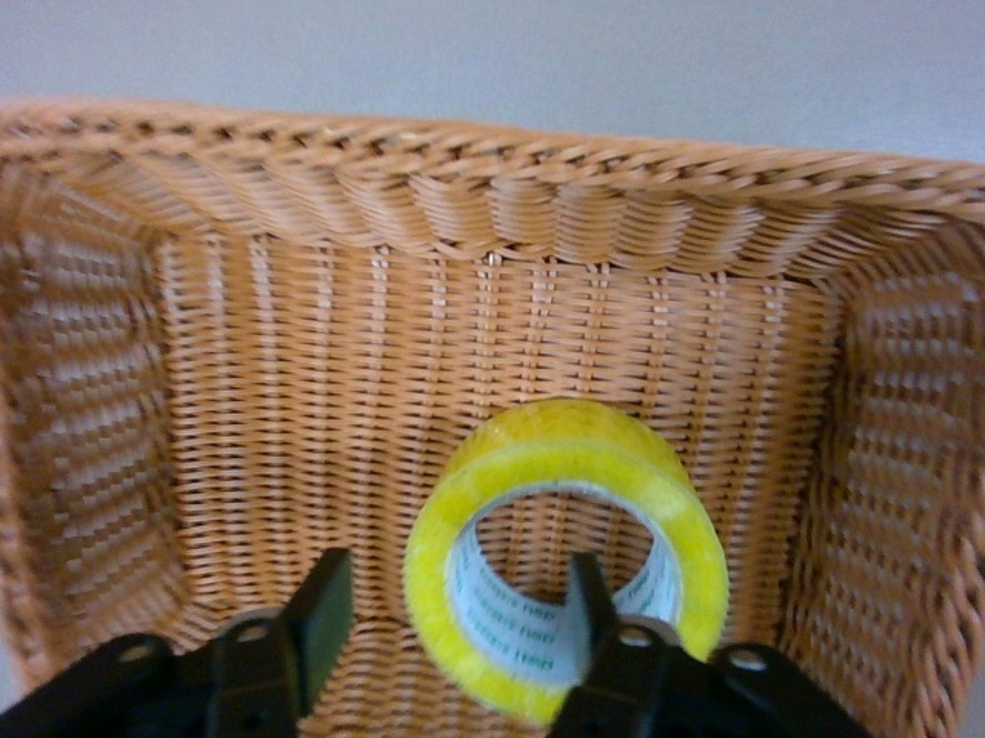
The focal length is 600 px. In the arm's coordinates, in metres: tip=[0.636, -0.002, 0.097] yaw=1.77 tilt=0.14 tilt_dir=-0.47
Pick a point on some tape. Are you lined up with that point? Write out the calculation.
Tape: pixel (500, 641)
Where the gripper would land: (479, 527)
Gap right in the picture ≈ 0.007 m
Gap up in the picture ≈ -0.053 m
Picture right, in the arm's axes = (cos(yaw), sin(yaw)) = (cos(1.77), sin(1.77)) = (-0.198, 0.980)
Picture up, in the arm's axes = (-sin(yaw), cos(yaw)) = (-0.980, -0.198)
Move = gap right · picture right + gap up · picture up = 0.007 · (-0.198, 0.980) + (-0.053) · (-0.980, -0.198) = (0.051, 0.017) m
Target = tip + move = (0.636, -0.002) + (0.051, 0.017) = (0.687, 0.015) m
Length of the move = √(0.051² + 0.017²) = 0.054 m
Lined up (within 0.02 m)? 0.054 ≥ 0.02, so no
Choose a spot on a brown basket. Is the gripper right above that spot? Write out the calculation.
Brown basket: pixel (265, 314)
Where the gripper would land: (479, 527)
Gap right in the picture ≈ -0.091 m
Gap up in the picture ≈ 0.071 m
Picture right, in the arm's axes = (cos(yaw), sin(yaw)) = (cos(1.77), sin(1.77)) = (-0.198, 0.980)
Picture up, in the arm's axes = (-sin(yaw), cos(yaw)) = (-0.980, -0.198)
Move = gap right · picture right + gap up · picture up = -0.091 · (-0.198, 0.980) + 0.071 · (-0.980, -0.198) = (-0.052, -0.103) m
Target = tip + move = (0.636, -0.002) + (-0.052, -0.103) = (0.584, -0.105) m
Length of the move = √((-0.052)² + (-0.103)²) = 0.115 m
Lined up (within 0.02 m)? 0.115 ≥ 0.02, so no
